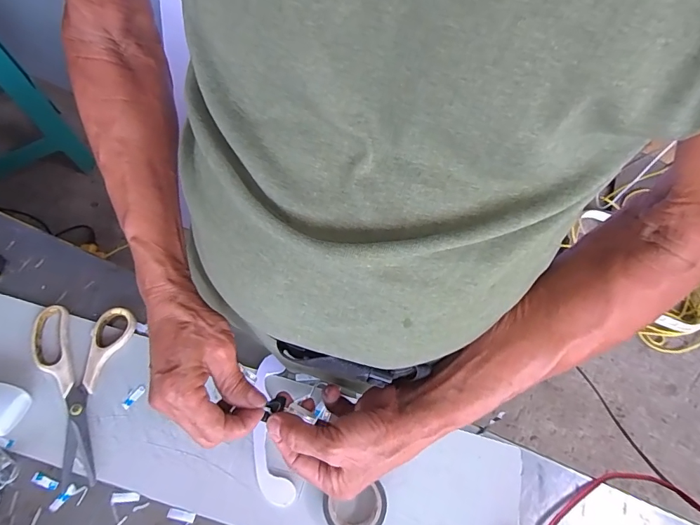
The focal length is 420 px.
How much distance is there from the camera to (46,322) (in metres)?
0.439

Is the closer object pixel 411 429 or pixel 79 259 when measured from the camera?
pixel 411 429

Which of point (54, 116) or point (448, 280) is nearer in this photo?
point (448, 280)

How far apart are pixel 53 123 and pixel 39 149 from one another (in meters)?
0.118

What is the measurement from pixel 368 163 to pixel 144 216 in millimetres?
206

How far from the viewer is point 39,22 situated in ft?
4.865

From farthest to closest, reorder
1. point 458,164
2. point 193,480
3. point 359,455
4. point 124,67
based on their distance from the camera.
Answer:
point 193,480
point 124,67
point 359,455
point 458,164

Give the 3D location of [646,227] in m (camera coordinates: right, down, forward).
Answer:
(0.204, -0.024, 0.296)

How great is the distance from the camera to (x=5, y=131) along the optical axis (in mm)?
1424

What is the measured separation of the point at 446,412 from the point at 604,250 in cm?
16.4

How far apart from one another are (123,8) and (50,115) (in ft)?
4.657

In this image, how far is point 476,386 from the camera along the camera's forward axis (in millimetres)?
312

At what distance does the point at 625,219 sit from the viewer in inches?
12.42

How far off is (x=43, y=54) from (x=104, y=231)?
75.1cm

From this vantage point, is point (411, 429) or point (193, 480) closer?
point (411, 429)

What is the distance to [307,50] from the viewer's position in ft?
0.612

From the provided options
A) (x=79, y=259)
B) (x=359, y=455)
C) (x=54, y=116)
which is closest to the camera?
(x=359, y=455)

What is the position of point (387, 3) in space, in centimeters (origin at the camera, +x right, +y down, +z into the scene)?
(1.4, -9.9, 16.0)

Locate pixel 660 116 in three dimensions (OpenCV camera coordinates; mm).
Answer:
(128, -61, 179)

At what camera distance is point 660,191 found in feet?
0.946

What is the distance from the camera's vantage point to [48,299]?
0.465 metres

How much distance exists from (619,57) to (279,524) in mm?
418

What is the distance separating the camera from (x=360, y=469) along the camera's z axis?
1.016ft
